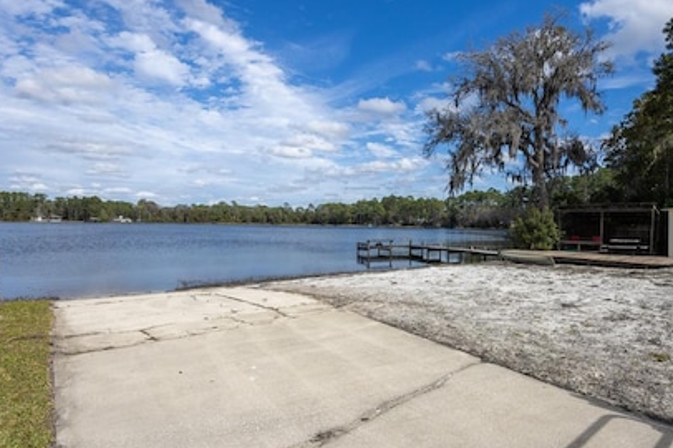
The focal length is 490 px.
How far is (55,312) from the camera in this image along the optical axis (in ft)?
28.0

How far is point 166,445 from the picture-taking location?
330 cm

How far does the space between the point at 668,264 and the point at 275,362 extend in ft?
48.2

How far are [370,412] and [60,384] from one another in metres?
2.84

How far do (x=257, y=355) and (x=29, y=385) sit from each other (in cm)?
194

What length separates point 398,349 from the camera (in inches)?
211

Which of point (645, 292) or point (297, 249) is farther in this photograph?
point (297, 249)

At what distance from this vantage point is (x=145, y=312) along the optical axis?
26.5 ft

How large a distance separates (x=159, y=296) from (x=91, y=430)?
6.70m

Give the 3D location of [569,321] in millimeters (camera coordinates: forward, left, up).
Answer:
(6530, -3302, -1372)

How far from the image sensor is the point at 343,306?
8.22 metres

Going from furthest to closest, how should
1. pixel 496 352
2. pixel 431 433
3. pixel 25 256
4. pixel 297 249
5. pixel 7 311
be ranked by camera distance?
pixel 297 249
pixel 25 256
pixel 7 311
pixel 496 352
pixel 431 433

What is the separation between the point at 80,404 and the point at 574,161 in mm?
22795

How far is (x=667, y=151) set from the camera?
2063 centimetres

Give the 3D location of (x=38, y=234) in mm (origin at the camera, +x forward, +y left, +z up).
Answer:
(55203, 30121, -1165)

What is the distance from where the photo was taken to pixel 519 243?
2122 cm

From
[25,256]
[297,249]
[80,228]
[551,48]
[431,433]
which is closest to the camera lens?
[431,433]

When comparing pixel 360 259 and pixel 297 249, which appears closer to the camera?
pixel 360 259

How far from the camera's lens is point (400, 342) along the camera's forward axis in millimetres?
5625

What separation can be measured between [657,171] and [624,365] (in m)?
22.1

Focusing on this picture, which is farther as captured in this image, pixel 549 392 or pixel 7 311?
pixel 7 311

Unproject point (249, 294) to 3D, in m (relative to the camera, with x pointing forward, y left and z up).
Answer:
(9.98, 1.65, -1.40)

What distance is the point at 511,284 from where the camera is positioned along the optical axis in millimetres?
10917
